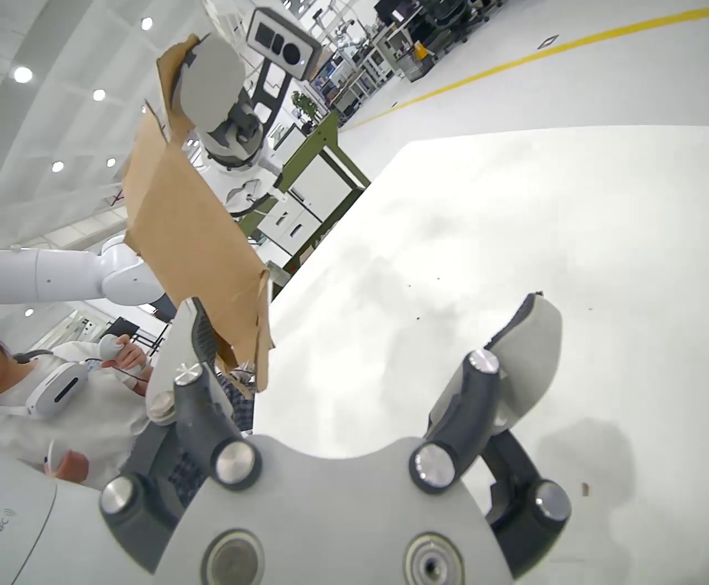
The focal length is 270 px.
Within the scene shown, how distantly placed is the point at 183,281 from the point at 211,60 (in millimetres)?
146

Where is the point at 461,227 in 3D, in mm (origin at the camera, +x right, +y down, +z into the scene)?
(138, -62, 319)

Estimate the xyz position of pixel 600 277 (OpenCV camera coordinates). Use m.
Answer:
(0.181, 0.000, 0.177)

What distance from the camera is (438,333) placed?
0.853ft

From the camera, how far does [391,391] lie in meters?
0.262

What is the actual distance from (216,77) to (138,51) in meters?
5.846

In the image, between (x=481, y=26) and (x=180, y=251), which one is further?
(x=481, y=26)

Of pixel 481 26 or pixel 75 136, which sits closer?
pixel 481 26

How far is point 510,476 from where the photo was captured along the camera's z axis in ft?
0.228

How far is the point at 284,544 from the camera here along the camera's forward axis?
0.149ft

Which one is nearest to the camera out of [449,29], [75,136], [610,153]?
[610,153]

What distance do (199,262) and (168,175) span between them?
0.054 m

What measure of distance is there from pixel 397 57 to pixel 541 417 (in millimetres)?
3754

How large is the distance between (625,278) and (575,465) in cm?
12.5

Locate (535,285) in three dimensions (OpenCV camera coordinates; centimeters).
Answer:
(15.5, 0.6, 21.1)

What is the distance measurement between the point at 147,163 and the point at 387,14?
3452 mm

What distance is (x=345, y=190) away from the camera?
4.029ft

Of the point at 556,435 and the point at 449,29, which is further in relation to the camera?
the point at 449,29

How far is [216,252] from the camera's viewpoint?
6.46 inches

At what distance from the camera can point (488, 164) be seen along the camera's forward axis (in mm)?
348

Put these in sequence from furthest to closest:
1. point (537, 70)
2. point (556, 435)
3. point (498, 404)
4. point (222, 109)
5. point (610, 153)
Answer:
point (537, 70) → point (610, 153) → point (222, 109) → point (556, 435) → point (498, 404)

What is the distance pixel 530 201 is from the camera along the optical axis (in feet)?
0.859

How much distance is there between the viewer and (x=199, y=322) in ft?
0.327
